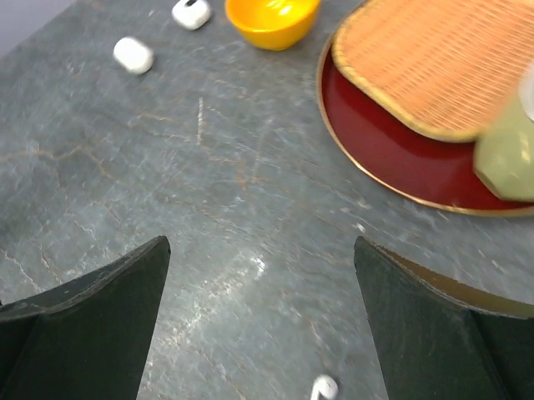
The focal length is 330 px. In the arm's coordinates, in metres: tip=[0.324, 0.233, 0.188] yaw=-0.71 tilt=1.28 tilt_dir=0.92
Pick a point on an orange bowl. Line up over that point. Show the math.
Orange bowl: at (268, 14)
Going straight down, the gripper lands at: (298, 294)
Error right in the image ≈ -0.019 m
Error up in the image ≈ 0.338 m
Image right, in the arm's axes = (cos(yaw), sin(yaw)) = (cos(-0.71), sin(-0.71)) = (0.758, -0.652)
Image up, in the arm's axes = (-sin(yaw), cos(yaw)) = (0.652, 0.758)
Move = error right * image right + error up * image up = -0.019 * (0.758, -0.652) + 0.338 * (0.652, 0.758) = (0.206, 0.269) m
Goal = tip + move = (0.324, 0.233) + (0.206, 0.269) = (0.530, 0.502) m
Distance to move = sqrt(0.206^2 + 0.269^2) = 0.339 m
Already lined up (within 0.02 m)? 0.339 >= 0.02, so no
